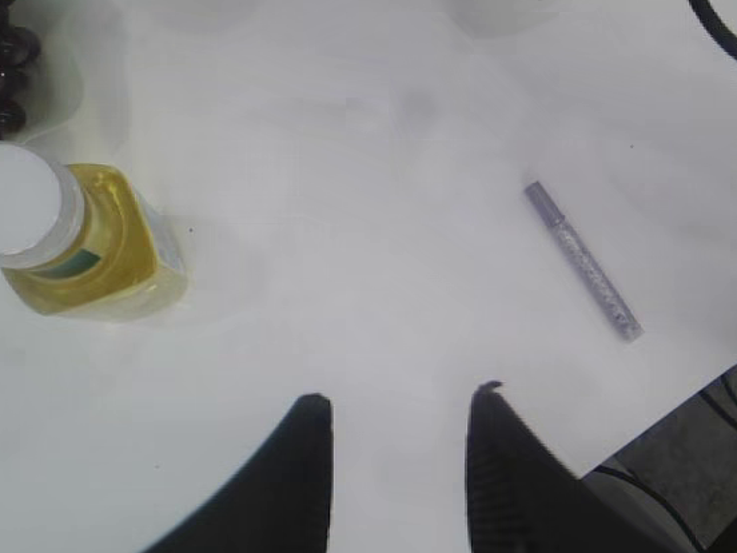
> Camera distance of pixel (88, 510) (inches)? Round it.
Measured from the camera, pixel (88, 510) is 16 in away.
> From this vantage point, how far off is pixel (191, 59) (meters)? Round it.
The distance from the camera to pixel (191, 59) is 0.43 m.
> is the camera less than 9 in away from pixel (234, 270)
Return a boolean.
false
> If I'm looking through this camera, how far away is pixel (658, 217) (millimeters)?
In camera coordinates, pixel (658, 217) has a depth of 471 mm.
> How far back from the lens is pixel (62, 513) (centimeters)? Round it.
Seen from the camera, pixel (62, 513) lies at a depth of 40 cm.
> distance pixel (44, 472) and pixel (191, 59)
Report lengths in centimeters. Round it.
The distance separating pixel (44, 472) and pixel (191, 59) is roughly 27 cm.
